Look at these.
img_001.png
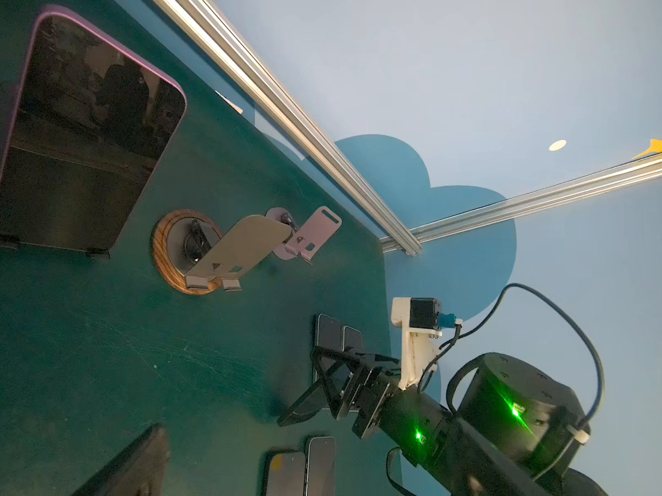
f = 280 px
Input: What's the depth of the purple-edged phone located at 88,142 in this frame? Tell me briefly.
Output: 15.8 cm or so.
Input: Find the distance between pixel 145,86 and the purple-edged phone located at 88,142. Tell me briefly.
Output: Around 4.7 cm, point to point.
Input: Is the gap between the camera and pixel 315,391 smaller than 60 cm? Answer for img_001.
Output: yes
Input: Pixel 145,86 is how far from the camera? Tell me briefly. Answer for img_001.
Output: 15.6 cm from the camera.
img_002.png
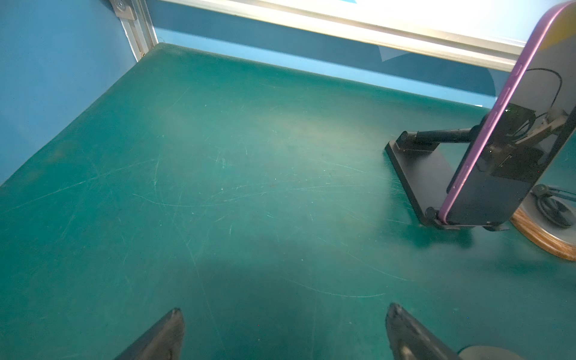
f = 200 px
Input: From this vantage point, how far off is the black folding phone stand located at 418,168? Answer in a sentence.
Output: Its depth is about 23.9 cm.
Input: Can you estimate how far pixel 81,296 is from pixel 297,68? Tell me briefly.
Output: Around 38.7 cm, point to point.
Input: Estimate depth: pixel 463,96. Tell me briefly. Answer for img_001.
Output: About 46.1 cm.
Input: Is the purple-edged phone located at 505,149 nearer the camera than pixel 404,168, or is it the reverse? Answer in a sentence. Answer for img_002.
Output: The purple-edged phone located at 505,149 sits closer.
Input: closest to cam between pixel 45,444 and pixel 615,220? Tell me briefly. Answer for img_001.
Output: Going with pixel 45,444.
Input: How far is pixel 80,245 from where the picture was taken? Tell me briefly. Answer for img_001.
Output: Roughly 20.1 cm.
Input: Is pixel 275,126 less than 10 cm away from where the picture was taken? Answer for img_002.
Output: no
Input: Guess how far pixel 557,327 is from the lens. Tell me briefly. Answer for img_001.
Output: Looks like 62.8 cm.
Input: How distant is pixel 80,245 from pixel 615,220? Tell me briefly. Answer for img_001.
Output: approx 90.4 cm
